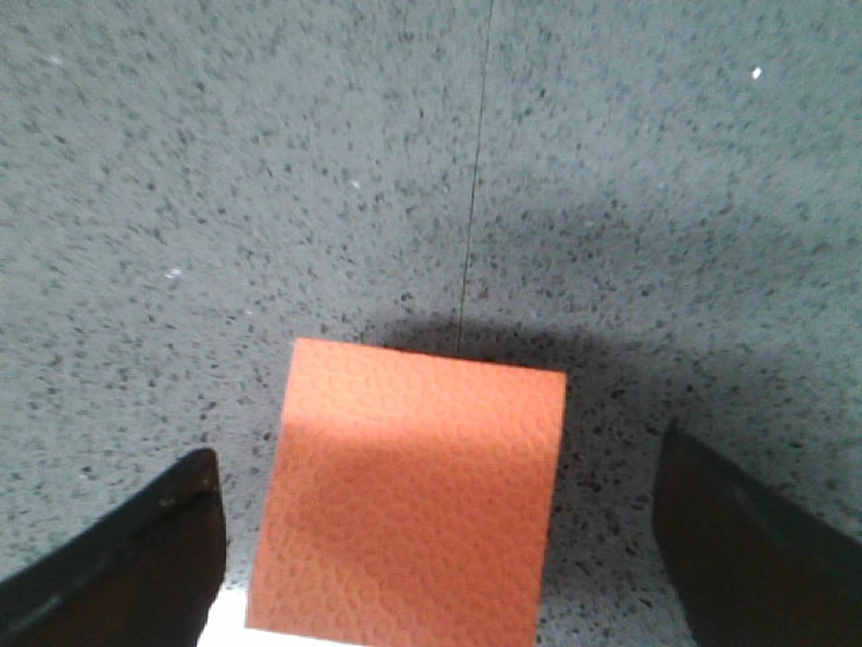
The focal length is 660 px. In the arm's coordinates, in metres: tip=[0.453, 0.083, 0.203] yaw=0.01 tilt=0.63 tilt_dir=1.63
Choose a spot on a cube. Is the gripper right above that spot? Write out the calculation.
Cube: pixel (411, 492)
Going straight down, the gripper lands at: (447, 490)
Error right in the picture ≈ -0.008 m
Error up in the picture ≈ 0.000 m
Picture right, in the arm's axes = (cos(yaw), sin(yaw)) = (cos(0.01), sin(0.01)) = (1.000, 0.010)
Picture up, in the arm's axes = (-sin(yaw), cos(yaw)) = (-0.010, 1.000)
Move = error right × picture right + error up × picture up = -0.008 × (1.000, 0.010) + 0.000 × (-0.010, 1.000) = (-0.008, 0.000) m
New position = tip + move = (0.453, 0.083) + (-0.008, 0.000) = (0.445, 0.083) m
Length of the move = √((-0.008)² + 0.000²) = 0.008 m
Lined up (within 0.02 m)? 0.008 < 0.02, so yes
